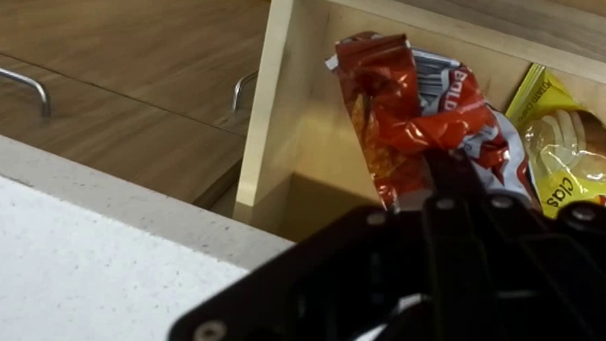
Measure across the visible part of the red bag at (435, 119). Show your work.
Physical size ≈ 4.7 cm
Opposite edges: (362, 149), (485, 100)
Size in pixels = √((485 − 362)² + (149 − 100)²) = 132 px
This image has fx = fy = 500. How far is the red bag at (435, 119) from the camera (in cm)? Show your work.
Distance = focal length × physical size ÷ size in pixels = 500 × 4.7 ÷ 132 = 17.8 cm
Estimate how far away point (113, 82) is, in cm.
50.3
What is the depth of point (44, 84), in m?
0.461
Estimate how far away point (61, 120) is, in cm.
41.0
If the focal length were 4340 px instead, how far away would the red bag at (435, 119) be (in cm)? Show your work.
Distance = focal length × physical size ÷ size in pixels = 4340 × 4.7 ÷ 132 = 154.5 cm
